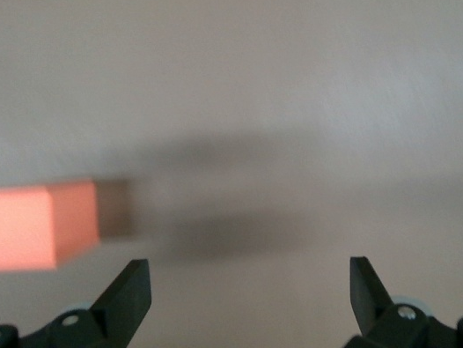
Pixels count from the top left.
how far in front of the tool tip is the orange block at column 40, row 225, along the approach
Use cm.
Around 9.8 cm
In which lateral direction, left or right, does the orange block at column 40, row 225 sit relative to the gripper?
Left
